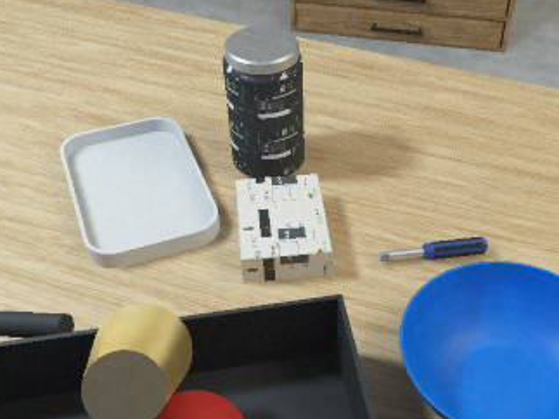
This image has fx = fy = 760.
the cup at pixel (135, 366) depth (centimetres) ... 47.9
viewer distance to the screwdriver at pixel (440, 250) (centimetres) ... 74.4
camera-nearest of the spot at pixel (310, 393) and the jar at pixel (265, 101) ... spot at pixel (310, 393)
range to the spot at pixel (9, 343) (centimetres) ... 60.5
